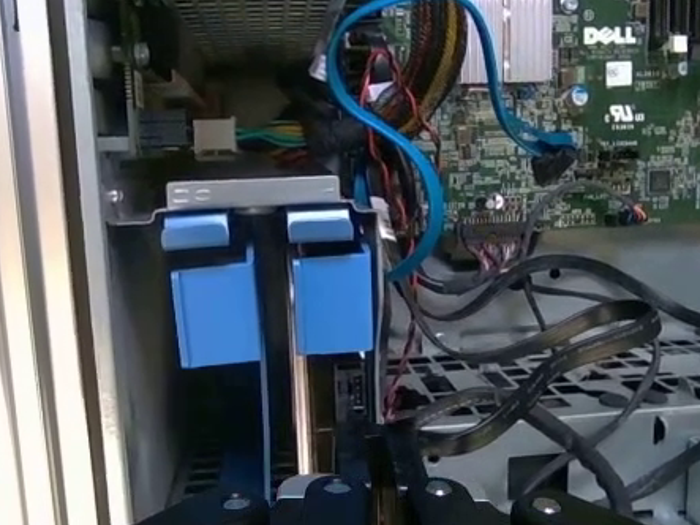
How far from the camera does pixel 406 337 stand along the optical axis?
1.001 ft

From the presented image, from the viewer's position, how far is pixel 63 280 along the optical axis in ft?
0.99

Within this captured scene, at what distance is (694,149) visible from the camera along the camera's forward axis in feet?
1.05

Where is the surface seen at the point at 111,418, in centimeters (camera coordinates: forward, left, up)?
(15.0, 5.8, -3.8)

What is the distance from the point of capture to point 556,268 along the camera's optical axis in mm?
327

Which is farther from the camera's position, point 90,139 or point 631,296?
point 631,296

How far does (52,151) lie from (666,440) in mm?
296

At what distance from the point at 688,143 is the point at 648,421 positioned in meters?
0.15

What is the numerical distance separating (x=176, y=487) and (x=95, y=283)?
0.11 metres

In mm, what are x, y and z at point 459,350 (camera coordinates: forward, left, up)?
(313, -53, -43)

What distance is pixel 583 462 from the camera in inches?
9.29

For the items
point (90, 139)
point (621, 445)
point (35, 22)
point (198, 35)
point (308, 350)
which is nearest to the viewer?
point (90, 139)

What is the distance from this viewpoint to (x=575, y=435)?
0.24 m

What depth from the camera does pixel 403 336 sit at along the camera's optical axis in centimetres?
30.4

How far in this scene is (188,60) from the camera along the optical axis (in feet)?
0.68

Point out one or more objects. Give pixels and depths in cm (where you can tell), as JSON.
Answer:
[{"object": "loose blue wire", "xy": [424, 160]}, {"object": "disk", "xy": [332, 298], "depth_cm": 16.4}]

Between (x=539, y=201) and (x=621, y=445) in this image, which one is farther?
(x=539, y=201)

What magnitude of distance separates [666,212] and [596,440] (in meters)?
0.14
